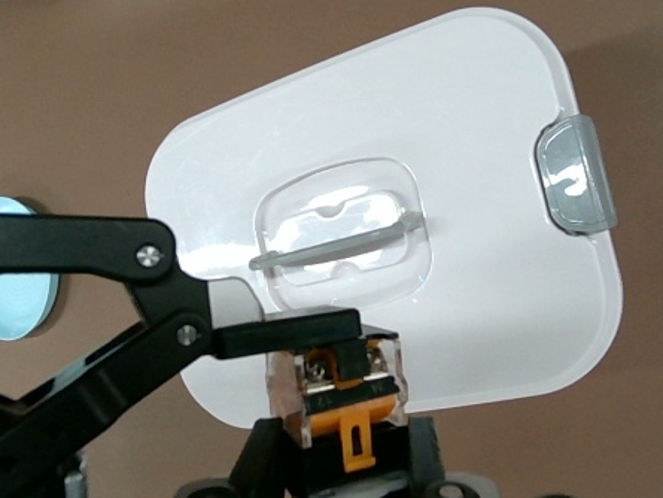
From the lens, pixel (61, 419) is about 5 inches away.
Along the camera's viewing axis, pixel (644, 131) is 17 inches out.
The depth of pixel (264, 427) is 6 inches.
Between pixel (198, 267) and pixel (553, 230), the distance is 10 inches.
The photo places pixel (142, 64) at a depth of 26 inches.
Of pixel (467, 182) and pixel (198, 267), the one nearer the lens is pixel (467, 182).
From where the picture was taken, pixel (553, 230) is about 13 inches away.
